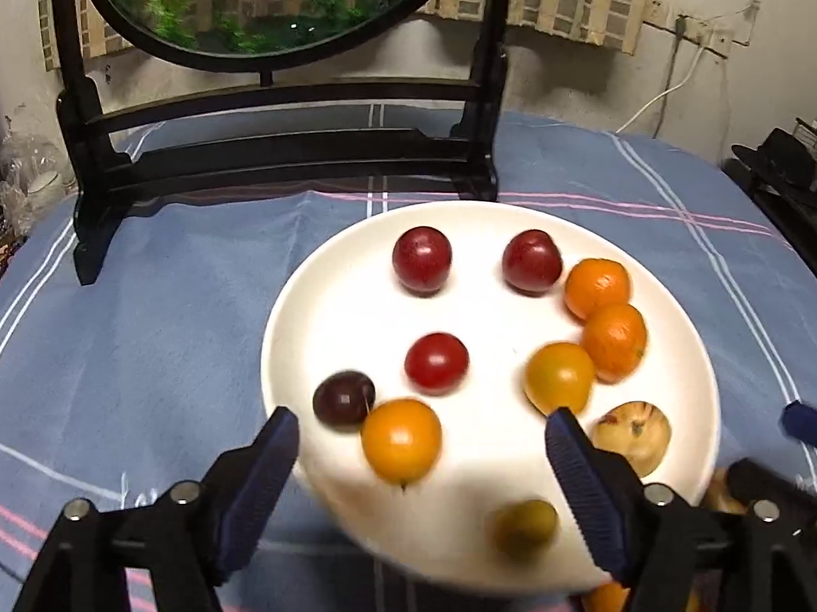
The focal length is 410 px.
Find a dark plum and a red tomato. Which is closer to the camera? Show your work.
Dark plum: at (344, 399), depth: about 17.4 cm
Red tomato: at (436, 360), depth: about 19.7 cm
Depths: 17.4 < 19.7
Answer: dark plum
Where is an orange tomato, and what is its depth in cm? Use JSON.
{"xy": [400, 439], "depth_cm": 16.0}
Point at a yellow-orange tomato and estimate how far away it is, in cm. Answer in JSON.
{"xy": [558, 378], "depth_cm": 18.8}
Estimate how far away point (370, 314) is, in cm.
24.5
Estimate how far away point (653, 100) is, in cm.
85.8
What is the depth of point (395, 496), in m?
0.169
